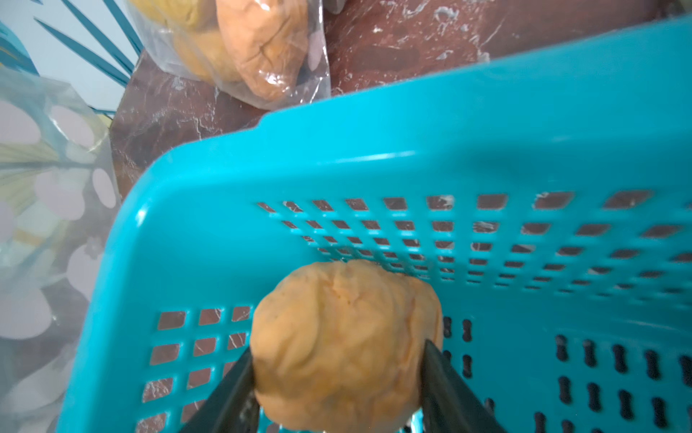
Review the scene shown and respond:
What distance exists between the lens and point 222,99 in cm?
25.4

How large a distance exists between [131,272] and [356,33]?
207mm

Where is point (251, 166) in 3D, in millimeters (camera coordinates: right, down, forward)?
(-23, -11, 62)

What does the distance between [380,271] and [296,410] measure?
0.053 meters

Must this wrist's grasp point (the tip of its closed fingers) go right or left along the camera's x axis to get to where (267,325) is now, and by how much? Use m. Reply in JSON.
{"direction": "left", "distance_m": 0.026}

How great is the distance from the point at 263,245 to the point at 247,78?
0.133 m

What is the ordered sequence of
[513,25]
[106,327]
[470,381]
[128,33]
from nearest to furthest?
[106,327] < [470,381] < [513,25] < [128,33]

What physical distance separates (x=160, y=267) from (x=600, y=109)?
0.116 meters

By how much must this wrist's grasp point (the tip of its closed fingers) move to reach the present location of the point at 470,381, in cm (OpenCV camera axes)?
(6.2, 2.4, 2.1)

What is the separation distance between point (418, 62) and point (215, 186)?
0.157m

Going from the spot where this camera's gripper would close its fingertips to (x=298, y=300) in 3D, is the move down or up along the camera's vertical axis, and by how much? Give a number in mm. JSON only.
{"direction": "up", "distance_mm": 22}

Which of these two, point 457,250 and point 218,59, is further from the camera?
point 218,59

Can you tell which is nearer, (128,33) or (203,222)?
(203,222)

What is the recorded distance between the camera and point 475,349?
117mm

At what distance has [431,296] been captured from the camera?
0.107m

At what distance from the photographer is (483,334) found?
117mm

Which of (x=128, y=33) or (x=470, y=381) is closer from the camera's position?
(x=470, y=381)

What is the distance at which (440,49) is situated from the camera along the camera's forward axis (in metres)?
0.160

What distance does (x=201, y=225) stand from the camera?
0.290 feet

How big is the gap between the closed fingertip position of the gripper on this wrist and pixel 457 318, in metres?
0.066

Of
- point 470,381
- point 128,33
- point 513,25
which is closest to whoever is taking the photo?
point 470,381

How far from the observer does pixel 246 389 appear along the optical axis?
7.6 centimetres

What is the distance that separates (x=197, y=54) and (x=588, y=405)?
1.025 feet

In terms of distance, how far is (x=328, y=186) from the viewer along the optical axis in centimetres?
6.0

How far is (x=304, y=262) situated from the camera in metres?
0.121

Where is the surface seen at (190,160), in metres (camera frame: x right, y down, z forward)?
(-0.046, -0.015, 0.074)

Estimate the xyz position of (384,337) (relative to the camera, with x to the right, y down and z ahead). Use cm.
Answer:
(1.5, 3.9, 8.3)
